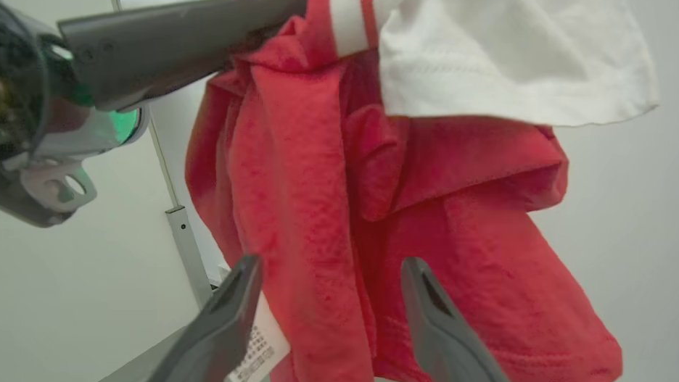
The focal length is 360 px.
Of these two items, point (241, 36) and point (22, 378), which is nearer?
point (241, 36)

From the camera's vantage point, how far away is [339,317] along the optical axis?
0.11 metres

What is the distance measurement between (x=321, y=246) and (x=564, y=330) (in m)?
0.09

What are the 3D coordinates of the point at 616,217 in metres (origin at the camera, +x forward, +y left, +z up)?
(0.456, -0.359, -0.034)

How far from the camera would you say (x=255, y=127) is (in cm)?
12.1

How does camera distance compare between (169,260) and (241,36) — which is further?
(169,260)

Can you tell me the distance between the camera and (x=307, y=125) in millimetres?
108

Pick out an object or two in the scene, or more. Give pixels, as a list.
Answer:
- clothing (455,281)

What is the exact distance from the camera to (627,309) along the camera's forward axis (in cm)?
47.4

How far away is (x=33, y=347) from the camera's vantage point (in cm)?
58.4

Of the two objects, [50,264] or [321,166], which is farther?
[50,264]

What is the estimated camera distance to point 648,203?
431 millimetres

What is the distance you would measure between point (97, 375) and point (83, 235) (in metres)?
0.30

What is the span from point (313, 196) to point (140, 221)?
2.502ft

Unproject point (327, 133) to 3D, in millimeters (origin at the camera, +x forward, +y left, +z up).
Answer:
(109, 4, 17)

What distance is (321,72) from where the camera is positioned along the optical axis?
0.12 meters

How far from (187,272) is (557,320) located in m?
0.86

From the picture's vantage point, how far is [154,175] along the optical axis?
2.520 feet
